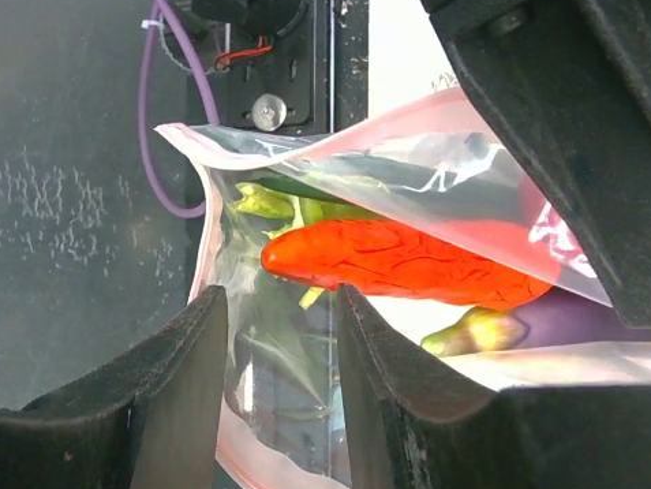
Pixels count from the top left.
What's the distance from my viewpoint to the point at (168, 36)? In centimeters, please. 45.2 cm.
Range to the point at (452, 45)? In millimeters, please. 93 mm.
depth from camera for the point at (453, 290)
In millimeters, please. 209 mm.
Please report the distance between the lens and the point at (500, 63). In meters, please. 0.096 m.
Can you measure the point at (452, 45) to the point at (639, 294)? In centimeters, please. 6.6 cm.
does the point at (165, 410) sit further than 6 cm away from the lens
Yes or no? Yes.
